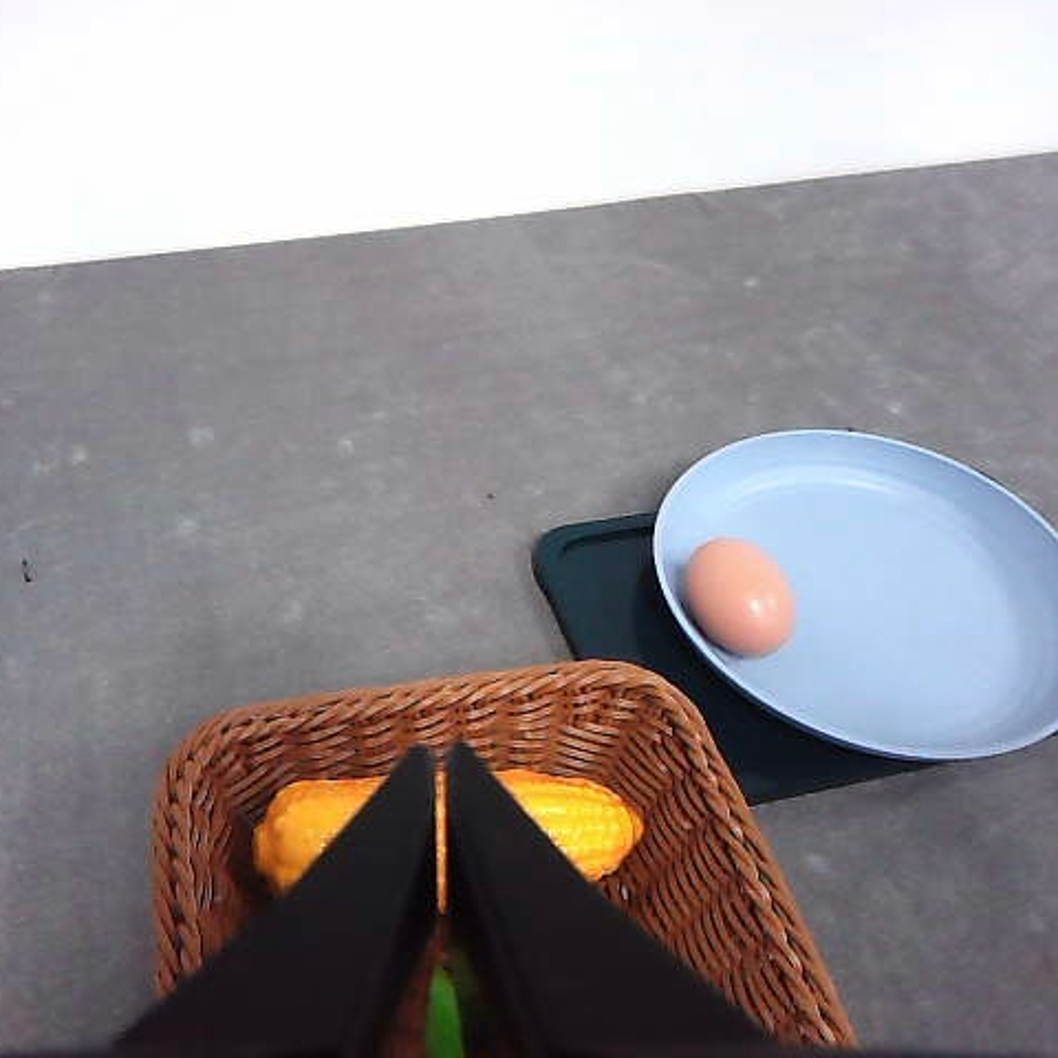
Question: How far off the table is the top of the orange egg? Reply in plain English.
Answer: Measured up from the table, the highest point of the orange egg is at 0.040 m.

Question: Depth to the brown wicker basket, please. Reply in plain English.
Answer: The z-distance from the camera to the brown wicker basket is 0.357 m.

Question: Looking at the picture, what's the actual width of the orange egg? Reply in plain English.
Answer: The width across the orange egg works out to 0.048 m.

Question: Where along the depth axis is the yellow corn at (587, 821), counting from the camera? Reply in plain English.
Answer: Along the camera's viewing axis, the yellow corn at (587, 821) is 0.364 m out.

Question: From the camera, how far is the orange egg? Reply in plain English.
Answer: Measured from the camera, the orange egg is 0.464 m away.

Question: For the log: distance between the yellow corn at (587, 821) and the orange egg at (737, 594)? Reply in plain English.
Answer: Taking depth into account, the yellow corn at (587, 821) and the orange egg at (737, 594) are 0.150 m apart.

